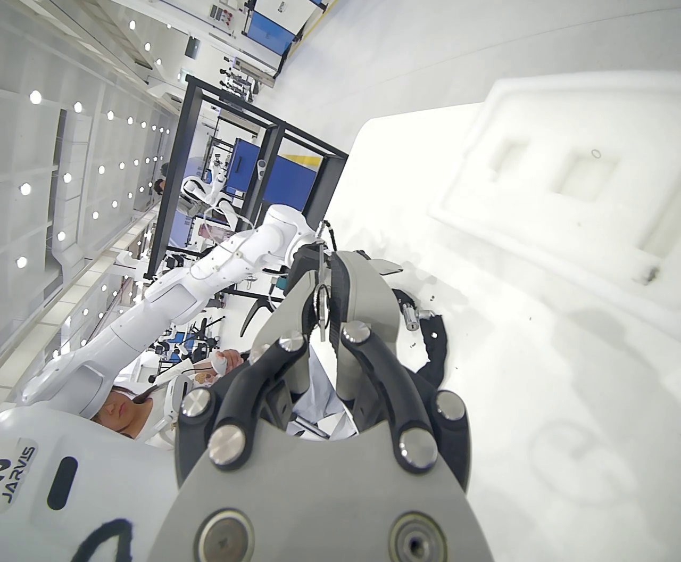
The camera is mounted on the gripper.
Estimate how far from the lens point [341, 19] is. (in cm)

It's 312.3cm away.

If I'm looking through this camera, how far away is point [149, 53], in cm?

Estimated at 475.1cm.

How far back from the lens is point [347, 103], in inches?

I'd say 94.0in.

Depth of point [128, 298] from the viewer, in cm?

It's about 558.7cm away.

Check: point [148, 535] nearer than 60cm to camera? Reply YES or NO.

YES

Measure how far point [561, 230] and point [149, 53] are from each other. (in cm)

Straight line: 735.9cm.

